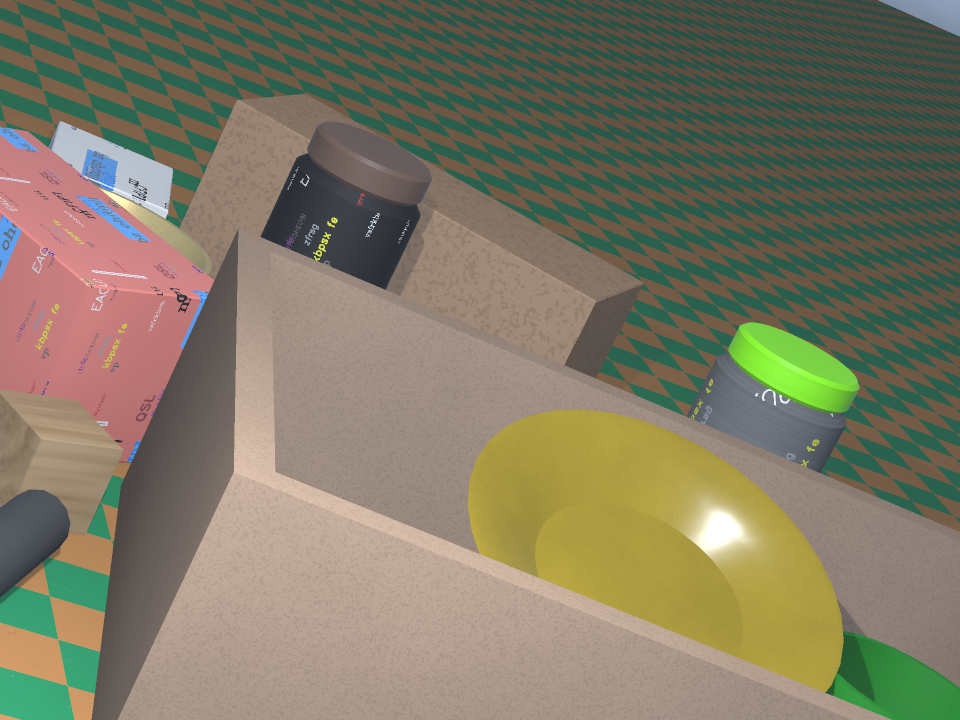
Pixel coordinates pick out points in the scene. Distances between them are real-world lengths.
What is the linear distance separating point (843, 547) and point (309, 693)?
0.340m

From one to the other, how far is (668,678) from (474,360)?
0.251m

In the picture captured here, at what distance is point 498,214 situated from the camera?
1.378 m

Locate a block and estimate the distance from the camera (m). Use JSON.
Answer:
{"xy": [55, 453], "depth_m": 0.988}

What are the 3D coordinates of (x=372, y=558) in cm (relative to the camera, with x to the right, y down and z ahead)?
(-3.3, 6.1, 81.5)

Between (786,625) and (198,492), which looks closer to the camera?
(198,492)

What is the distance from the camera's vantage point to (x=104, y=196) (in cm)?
115.0

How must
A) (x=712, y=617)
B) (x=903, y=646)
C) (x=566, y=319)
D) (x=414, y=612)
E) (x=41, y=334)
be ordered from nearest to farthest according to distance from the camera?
(x=414, y=612)
(x=712, y=617)
(x=41, y=334)
(x=903, y=646)
(x=566, y=319)

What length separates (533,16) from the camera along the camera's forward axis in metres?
2.679

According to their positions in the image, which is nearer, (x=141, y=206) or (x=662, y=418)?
(x=662, y=418)

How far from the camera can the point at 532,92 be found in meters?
2.292

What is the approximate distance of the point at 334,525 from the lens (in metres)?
0.810

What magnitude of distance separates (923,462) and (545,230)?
43.2cm

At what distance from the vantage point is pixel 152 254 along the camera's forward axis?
1105mm

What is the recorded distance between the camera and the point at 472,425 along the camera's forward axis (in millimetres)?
1067

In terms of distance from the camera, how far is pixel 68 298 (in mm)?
1039

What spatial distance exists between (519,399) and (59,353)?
0.184 metres

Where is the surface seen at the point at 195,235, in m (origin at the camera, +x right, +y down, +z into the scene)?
(-0.148, -0.065, 1.369)
